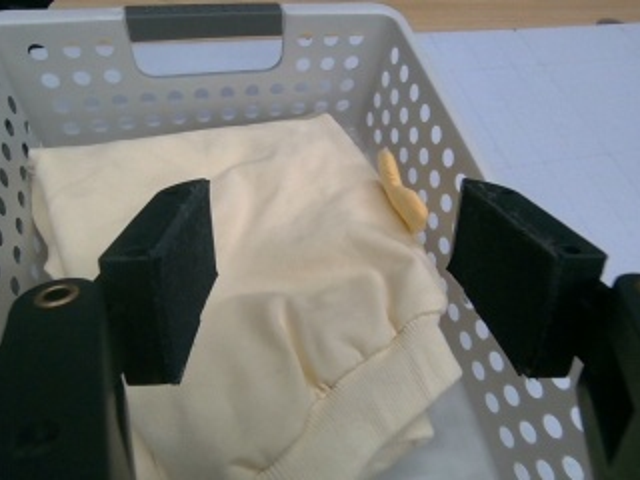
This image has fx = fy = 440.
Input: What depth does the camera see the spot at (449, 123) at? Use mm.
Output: Roughly 203 millimetres
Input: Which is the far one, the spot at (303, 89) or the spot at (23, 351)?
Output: The spot at (303, 89)
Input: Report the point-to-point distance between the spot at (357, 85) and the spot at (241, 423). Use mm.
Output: Roughly 206 millimetres
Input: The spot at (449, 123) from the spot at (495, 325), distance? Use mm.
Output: Roughly 131 millimetres
